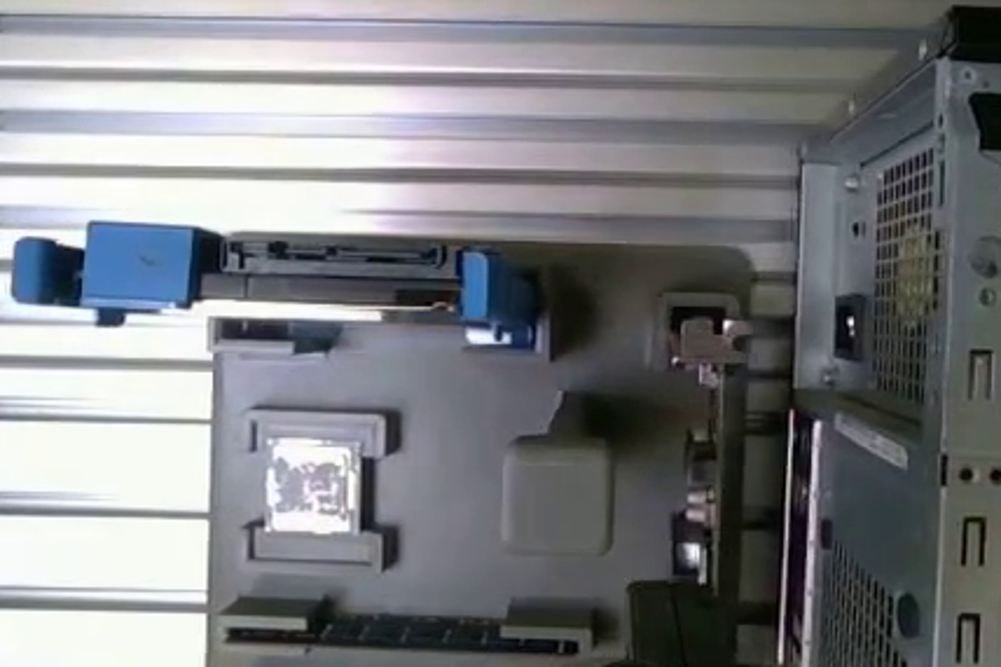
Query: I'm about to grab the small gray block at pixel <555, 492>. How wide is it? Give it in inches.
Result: It measures about 1.1in.
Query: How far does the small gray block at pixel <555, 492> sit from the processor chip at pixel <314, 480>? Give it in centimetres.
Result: It comes to 16.1cm.
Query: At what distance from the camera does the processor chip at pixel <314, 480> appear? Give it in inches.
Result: I'd estimate 14.2in.
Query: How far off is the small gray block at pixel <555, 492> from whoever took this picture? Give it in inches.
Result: Around 9.3in.
